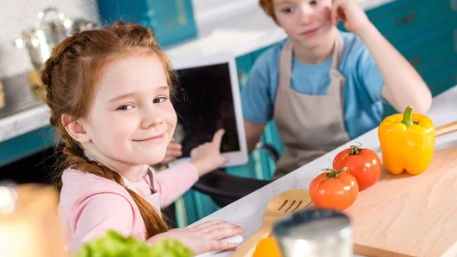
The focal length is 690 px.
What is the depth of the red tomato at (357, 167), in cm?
118.2
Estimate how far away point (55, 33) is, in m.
2.314
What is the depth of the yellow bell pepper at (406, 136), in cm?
124.3
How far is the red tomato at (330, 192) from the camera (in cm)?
109.6
